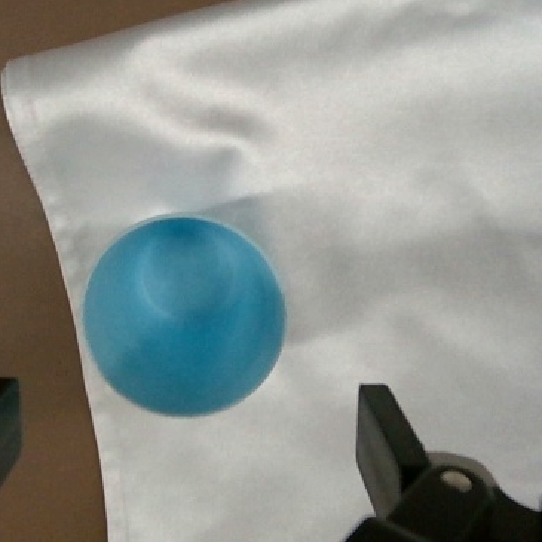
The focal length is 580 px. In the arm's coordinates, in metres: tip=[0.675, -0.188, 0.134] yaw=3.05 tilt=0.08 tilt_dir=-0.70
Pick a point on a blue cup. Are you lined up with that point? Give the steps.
Blue cup: at (183, 311)
Spot straight below the gripper: (223, 304)
Error right in the picture ≈ -0.021 m
Error up in the picture ≈ -0.003 m
Picture right, in the arm's axes = (cos(yaw), sin(yaw)) = (cos(3.05), sin(3.05)) = (-0.996, 0.091)
Picture up, in the arm's axes = (-sin(yaw), cos(yaw)) = (-0.091, -0.996)
Move = error right · picture right + error up · picture up = -0.021 · (-0.996, 0.091) + (-0.003) · (-0.091, -0.996) = (0.021, 0.001) m
Target = tip + move = (0.675, -0.188) + (0.021, 0.001) = (0.696, -0.187) m
Length of the move = √(0.021² + 0.001²) = 0.021 m
Lined up (within 0.02 m)? 0.021 ≥ 0.02, so no
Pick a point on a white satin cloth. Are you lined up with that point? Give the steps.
White satin cloth: at (450, 141)
Spot straight below the gripper: (223, 304)
Error right in the picture ≈ 0.112 m
Error up in the picture ≈ 0.080 m
Picture right, in the arm's axes = (cos(yaw), sin(yaw)) = (cos(3.05), sin(3.05)) = (-0.996, 0.091)
Picture up, in the arm's axes = (-sin(yaw), cos(yaw)) = (-0.091, -0.996)
Move = error right · picture right + error up · picture up = 0.112 · (-0.996, 0.091) + 0.080 · (-0.091, -0.996) = (-0.119, -0.069) m
Target = tip + move = (0.675, -0.188) + (-0.119, -0.069) = (0.556, -0.257) m
Length of the move = √((-0.119)² + (-0.069)²) = 0.138 m
Lined up (within 0.02 m)? 0.138 ≥ 0.02, so no
